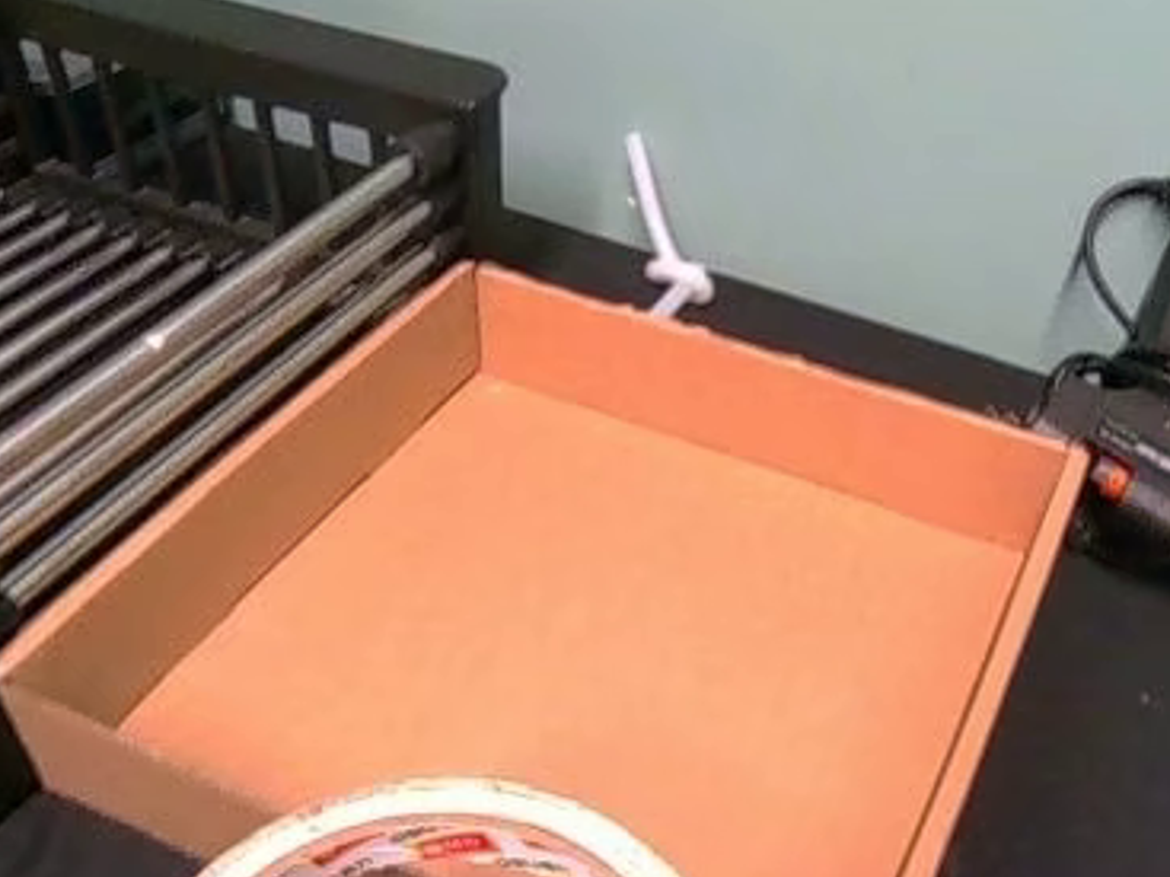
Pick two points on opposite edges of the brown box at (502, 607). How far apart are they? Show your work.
Real span ≈ 19.9 cm
Edges: (174, 502), (975, 759)
Apparent span = sqrt((975 - 174)^2 + (759 - 502)^2) = 841 px
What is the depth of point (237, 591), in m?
0.33
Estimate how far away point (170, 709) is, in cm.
31.1
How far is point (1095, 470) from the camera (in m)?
0.36
